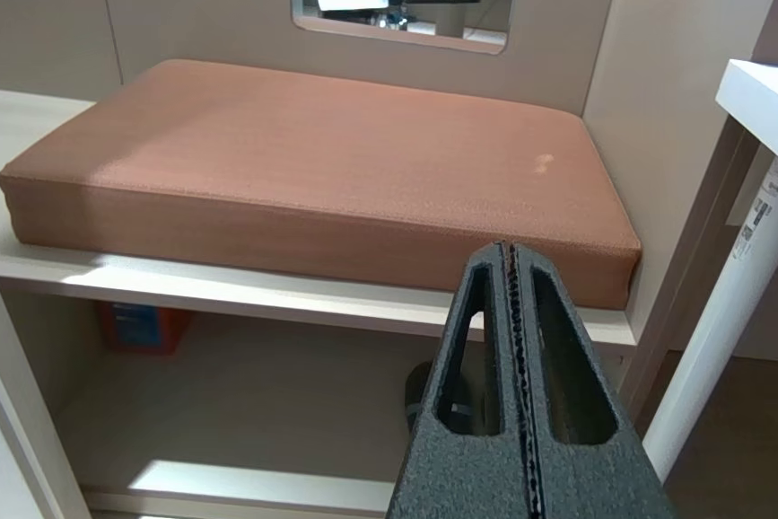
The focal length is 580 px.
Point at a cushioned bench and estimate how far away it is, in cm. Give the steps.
Pixel: (305, 160)
Endpoints: (35, 143), (625, 211)
Size in the image = sqrt((625 - 35)**2 + (211 - 143)**2) = 594 px
True size ~ 65.2 cm
Distance = focal length * true size / size in the image = 580 * 65.2 / 594 = 63.7 cm
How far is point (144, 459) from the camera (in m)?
0.813
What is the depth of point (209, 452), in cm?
83.9
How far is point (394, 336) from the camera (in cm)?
106.0
